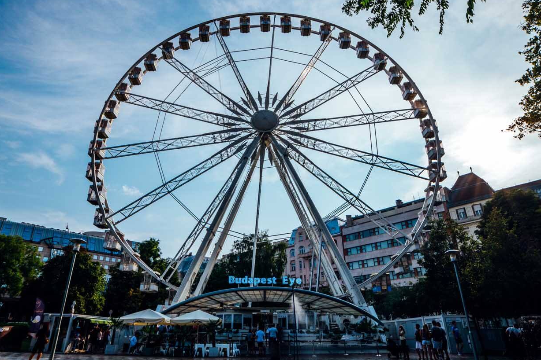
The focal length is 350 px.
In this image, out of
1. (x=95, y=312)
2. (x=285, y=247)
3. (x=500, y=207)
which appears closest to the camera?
(x=500, y=207)

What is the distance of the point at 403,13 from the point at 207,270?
21922 mm

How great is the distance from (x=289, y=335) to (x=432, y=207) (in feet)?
45.9

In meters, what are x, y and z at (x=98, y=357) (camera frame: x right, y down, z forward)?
(-10.35, 10.65, 21.53)

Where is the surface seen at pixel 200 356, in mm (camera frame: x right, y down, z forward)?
(-4511, 11303, 23122)

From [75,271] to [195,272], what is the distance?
29.8 metres

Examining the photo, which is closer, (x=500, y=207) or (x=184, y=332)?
(x=184, y=332)

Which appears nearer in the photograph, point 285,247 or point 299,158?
point 299,158

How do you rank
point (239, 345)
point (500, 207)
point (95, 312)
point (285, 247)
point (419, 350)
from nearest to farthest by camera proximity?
point (419, 350)
point (239, 345)
point (500, 207)
point (95, 312)
point (285, 247)

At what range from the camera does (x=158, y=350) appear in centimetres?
2545

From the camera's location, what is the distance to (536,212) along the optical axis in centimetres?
3249

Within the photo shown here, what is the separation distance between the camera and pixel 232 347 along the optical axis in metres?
23.2

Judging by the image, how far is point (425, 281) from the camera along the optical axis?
3599 centimetres

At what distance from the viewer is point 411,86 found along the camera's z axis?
1075 inches

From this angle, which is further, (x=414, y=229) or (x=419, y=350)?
(x=414, y=229)

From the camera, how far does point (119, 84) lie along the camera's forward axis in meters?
26.1

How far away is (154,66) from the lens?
86.7 ft

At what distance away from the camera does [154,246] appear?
50143mm

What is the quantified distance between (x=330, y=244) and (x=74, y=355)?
18.3 meters

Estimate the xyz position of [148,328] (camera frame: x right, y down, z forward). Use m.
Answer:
(-9.43, 11.44, 27.64)

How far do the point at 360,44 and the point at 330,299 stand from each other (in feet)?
62.7

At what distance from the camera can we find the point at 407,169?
25.8m

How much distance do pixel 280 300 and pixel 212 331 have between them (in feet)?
18.0
